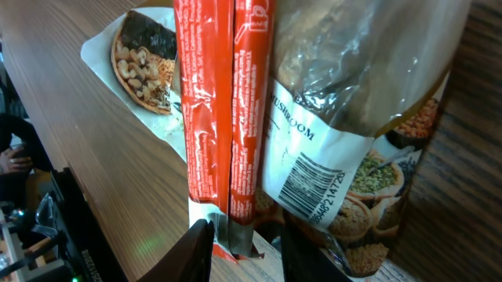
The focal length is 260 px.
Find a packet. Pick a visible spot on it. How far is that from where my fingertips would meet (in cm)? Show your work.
Where the fingertips would meet: pixel (248, 233), depth ~ 9.5 cm
Packet: pixel (365, 50), depth ~ 5.5 cm
Ahead = object depth - fingertip depth = 5.5 - 9.5 = -4.0 cm
Right of the fingertips ~ 2.5 cm
Down from the fingertips ~ -5.4 cm
Total distance = sqrt(ahead**2 + right**2 + down**2) = sqrt((-4.0)**2 + 2.5**2 + (-5.4)**2) = 7.2 cm
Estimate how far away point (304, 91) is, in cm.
6.1
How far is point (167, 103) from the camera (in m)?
0.111
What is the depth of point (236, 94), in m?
0.066
